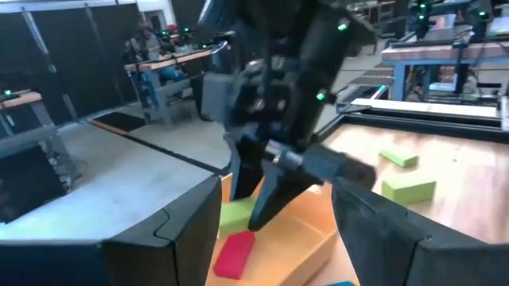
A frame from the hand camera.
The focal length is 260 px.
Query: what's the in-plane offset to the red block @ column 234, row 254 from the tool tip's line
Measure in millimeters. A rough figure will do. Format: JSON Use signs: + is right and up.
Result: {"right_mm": -36, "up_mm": -166}
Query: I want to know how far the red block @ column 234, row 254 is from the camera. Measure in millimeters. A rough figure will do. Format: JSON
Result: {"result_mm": 299}
